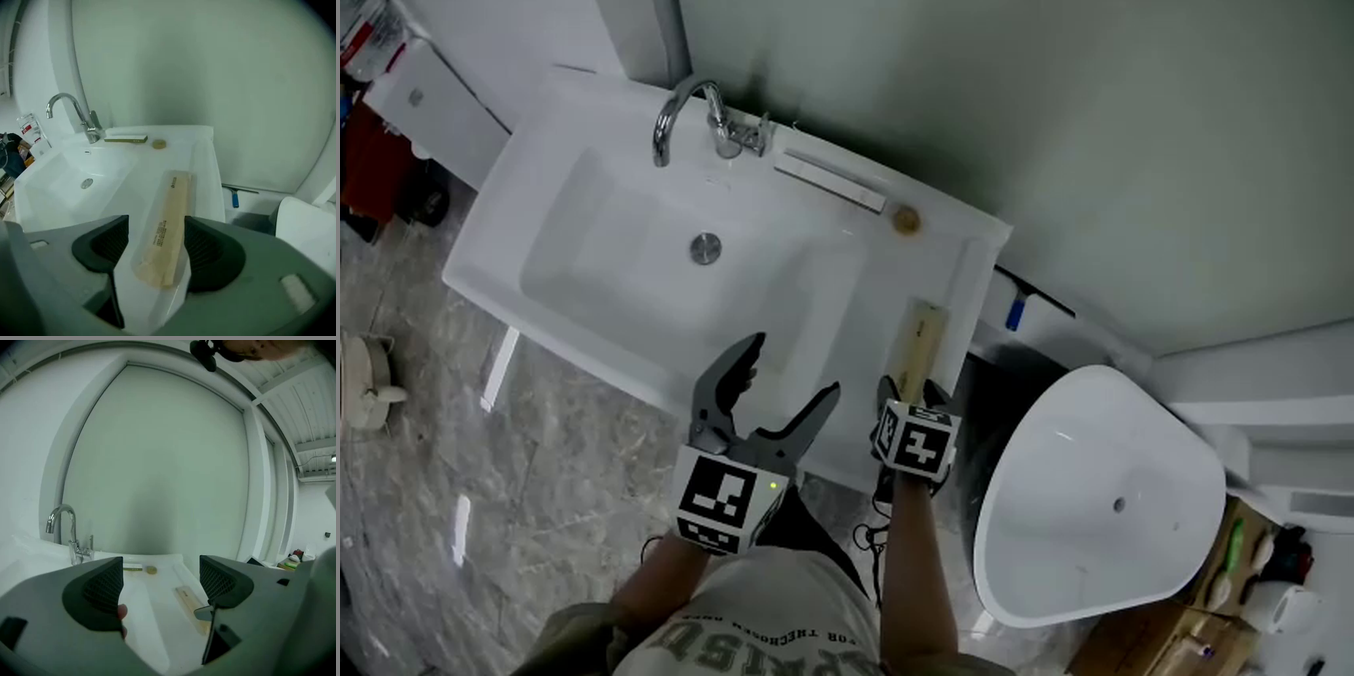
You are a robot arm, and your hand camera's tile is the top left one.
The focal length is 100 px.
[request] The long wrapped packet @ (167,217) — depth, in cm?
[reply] 14.5 centimetres.
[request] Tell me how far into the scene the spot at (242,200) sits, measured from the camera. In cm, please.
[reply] 54.7 centimetres.
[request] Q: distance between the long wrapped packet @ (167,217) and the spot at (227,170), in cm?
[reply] 52.1 centimetres.
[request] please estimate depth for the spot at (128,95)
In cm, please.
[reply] 40.3 centimetres.
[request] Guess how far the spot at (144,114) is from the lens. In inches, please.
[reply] 17.9 inches.
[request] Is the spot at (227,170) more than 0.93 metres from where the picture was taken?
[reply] No.
